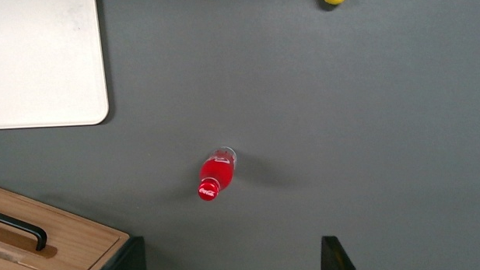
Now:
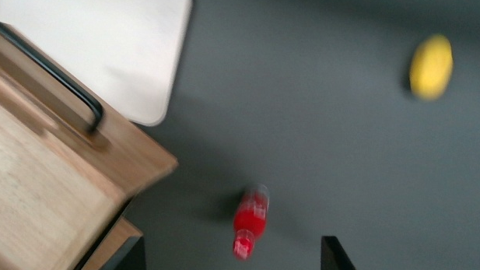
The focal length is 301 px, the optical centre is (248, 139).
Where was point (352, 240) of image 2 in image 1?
[327, 165]
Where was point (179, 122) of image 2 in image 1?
[125, 111]
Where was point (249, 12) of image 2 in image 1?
out of view
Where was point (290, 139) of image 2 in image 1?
[234, 90]
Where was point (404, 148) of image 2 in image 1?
[341, 60]
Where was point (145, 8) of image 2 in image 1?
[54, 13]
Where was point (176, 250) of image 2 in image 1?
[168, 236]
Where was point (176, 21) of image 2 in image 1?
[88, 15]
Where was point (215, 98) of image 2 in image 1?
[150, 75]
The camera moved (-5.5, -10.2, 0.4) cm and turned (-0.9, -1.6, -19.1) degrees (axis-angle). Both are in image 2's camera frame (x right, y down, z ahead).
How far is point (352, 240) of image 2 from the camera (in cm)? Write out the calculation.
In image 1: (327, 165)
Lens distortion: small
Corrected for the turn = (327, 165) rotated by (0.9, 1.6, 19.1) degrees = (324, 186)
Disparity in y = 186 - 240 = -54 px
Pixels from centre = 186 - 139 = 47 px
Depth = (focal length * move down - pixels from centre * move ahead) / disparity = (301 * (-10.2) - 47 * 0.4) / (-54) = (-3070.2 - 18.8) / (-54) = -3089 / (-54) = 57.2 cm
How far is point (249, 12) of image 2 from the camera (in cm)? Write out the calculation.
In image 1: out of view, so can't triangulate
Estimated depth ~ 52.4 cm
